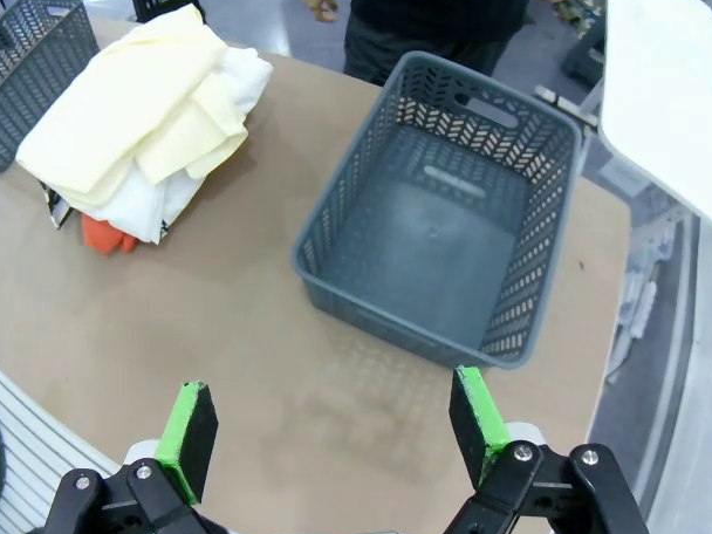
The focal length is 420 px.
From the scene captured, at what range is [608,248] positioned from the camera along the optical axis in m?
0.523

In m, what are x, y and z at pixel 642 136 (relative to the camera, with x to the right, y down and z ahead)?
(0.507, -0.234, 0.611)

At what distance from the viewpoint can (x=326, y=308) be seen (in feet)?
1.453

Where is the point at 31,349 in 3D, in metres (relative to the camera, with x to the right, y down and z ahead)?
(-0.408, 0.101, 0.418)

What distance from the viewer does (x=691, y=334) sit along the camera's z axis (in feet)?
4.552

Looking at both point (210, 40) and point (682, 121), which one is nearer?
point (210, 40)

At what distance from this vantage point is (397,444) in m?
0.422

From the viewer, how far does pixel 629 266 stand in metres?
1.423

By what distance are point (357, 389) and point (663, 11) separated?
129.4cm

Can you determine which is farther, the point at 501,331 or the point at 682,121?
the point at 682,121

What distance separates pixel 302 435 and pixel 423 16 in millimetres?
697

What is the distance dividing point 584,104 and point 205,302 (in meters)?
1.949

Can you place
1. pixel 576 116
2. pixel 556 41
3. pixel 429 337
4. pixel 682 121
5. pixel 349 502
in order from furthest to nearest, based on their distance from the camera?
pixel 556 41 → pixel 576 116 → pixel 682 121 → pixel 349 502 → pixel 429 337

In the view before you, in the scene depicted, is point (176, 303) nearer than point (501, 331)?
No

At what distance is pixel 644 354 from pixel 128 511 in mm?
1786

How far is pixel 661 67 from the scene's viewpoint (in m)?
0.704

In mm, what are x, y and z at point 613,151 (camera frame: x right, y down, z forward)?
(427, -194, 602)

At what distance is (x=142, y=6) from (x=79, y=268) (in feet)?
5.112

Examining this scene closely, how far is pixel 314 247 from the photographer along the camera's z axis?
40.9cm

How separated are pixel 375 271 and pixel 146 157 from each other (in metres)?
0.282

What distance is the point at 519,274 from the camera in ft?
1.454

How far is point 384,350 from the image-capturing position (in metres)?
0.455

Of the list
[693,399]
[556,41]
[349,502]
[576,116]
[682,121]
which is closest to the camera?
[349,502]
